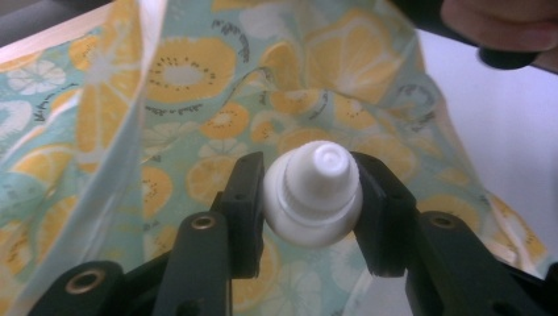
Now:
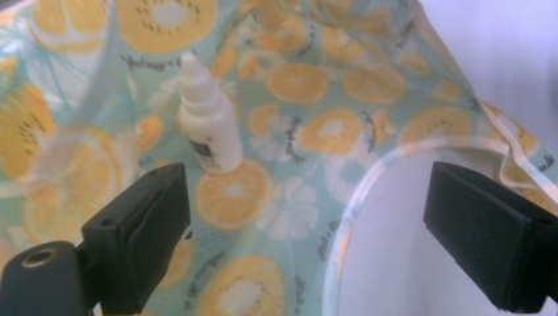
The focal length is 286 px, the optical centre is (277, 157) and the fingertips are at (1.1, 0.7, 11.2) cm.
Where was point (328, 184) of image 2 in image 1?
[333, 273]
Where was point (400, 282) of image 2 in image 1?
out of view
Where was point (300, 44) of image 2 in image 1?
[313, 105]
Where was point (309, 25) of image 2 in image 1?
[323, 89]
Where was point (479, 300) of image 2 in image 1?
out of view
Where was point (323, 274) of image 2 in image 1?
out of view
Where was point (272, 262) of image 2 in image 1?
out of view
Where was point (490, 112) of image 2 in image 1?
[498, 213]
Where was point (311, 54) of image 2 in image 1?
[323, 117]
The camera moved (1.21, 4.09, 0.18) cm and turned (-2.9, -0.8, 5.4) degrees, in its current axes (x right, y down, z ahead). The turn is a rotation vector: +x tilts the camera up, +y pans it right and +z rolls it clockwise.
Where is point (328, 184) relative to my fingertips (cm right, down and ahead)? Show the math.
Same point in image 1: (333, 273)
Lens distortion: small
With the camera's turn undone = (333, 273) rotated by (2.9, 0.8, -5.4) degrees = (346, 251)
Parallax in y = 251 − 184 = 67 px
Pixels from centre = 251 − 157 = 94 px
Depth = (focal length × move down − pixels from centre × move ahead) ÷ parallax = (286 × 4.09 − 94 × 0.18) ÷ 67 = (1169.74 − 16.92) ÷ 67 = 1152.82 ÷ 67 = 17.2 cm
Right of the camera = (x − centre x) × depth ÷ focal length = (328 − 277) × 17.2 ÷ 286 = 3.1 cm
Down from the camera = (y − centre y) × depth ÷ focal length = (184 − 157) × 17.2 ÷ 286 = 1.6 cm
Offset = (right, down, depth) − fingertips = (3.1, 1.6, 17.2) − (1.1, 0.7, 11.2) = (2.0, 0.9, 6.0) cm
Between the fingers? no
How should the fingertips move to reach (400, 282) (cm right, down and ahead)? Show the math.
Same point in image 1: out of view, so can't triangulate
Estimated depth ≈ 15.2 cm
Right of the camera = (x − centre x) × depth ÷ focal length = (400 − 277) × 15.2 ÷ 286 = 6.5 cm
Down from the camera = (y − centre y) × depth ÷ focal length = (282 − 157) × 15.2 ÷ 286 = 6.6 cm
Offset = (right, down, depth) − fingertips = (6.5, 6.6, 15.2) − (1.1, 0.7, 11.2) = (5.4, 5.9, 4.0) cm
Between the fingers? no
